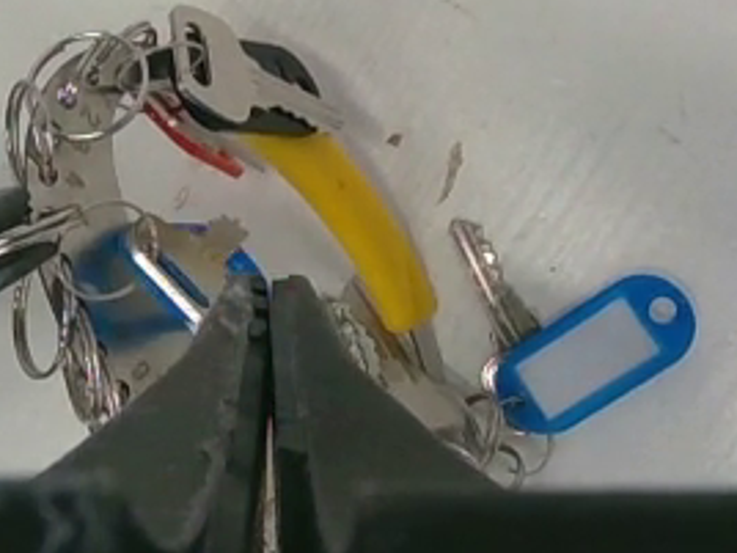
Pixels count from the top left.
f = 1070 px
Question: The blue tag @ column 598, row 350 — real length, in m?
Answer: ~0.048 m

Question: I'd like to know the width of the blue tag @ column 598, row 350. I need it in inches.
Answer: ~0.9 in

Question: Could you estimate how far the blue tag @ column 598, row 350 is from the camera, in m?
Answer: ~0.247 m

